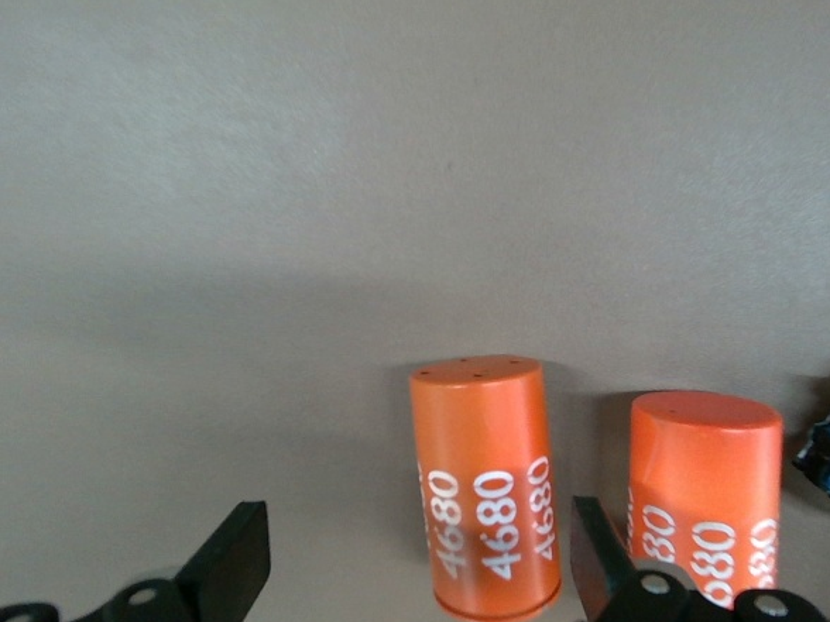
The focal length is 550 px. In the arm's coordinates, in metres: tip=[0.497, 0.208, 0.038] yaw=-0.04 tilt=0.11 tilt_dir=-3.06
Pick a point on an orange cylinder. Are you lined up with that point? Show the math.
Orange cylinder: pixel (482, 428)
Going straight down, the gripper lands at: (428, 495)
Offset right in the picture ≈ 0.017 m
Offset up in the picture ≈ 0.024 m
Picture right, in the arm's axes = (cos(yaw), sin(yaw)) = (cos(-0.04), sin(-0.04)) = (0.999, -0.040)
Picture up, in the arm's axes = (-sin(yaw), cos(yaw)) = (0.040, 0.999)
Move = offset right · picture right + offset up · picture up = 0.017 · (0.999, -0.040) + 0.024 · (0.040, 0.999) = (0.018, 0.023) m
Target = tip + move = (0.497, 0.208) + (0.018, 0.023) = (0.515, 0.231) m
Distance to move = √(0.018² + 0.023²) = 0.029 m
Lined up (within 0.02 m)? 0.029 ≥ 0.02, so no
